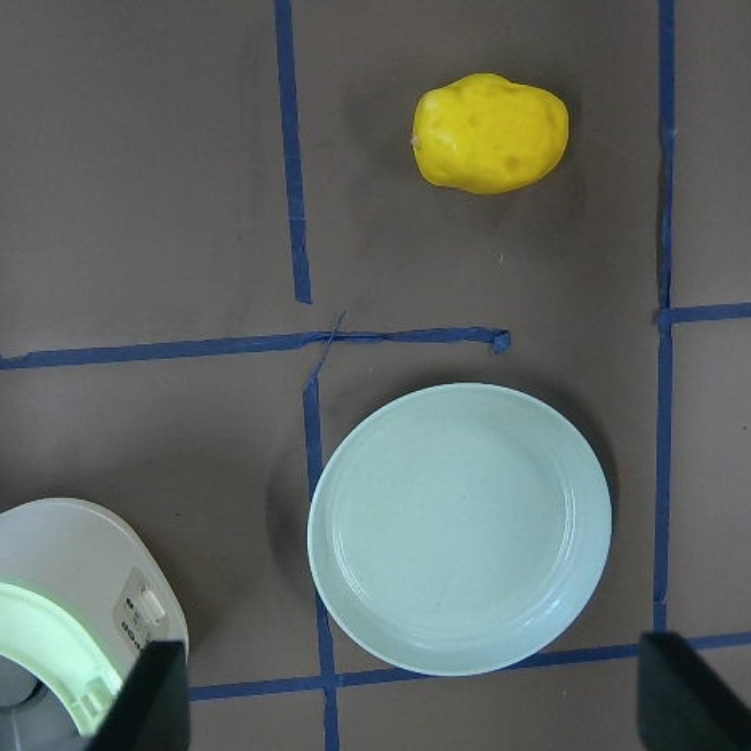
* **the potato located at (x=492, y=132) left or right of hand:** right
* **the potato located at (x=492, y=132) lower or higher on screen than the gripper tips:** higher
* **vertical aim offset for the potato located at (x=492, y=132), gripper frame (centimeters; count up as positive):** 17.5
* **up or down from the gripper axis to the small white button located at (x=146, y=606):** down
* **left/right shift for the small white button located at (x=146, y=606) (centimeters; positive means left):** 12.7
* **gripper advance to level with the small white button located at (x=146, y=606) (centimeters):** 24.4
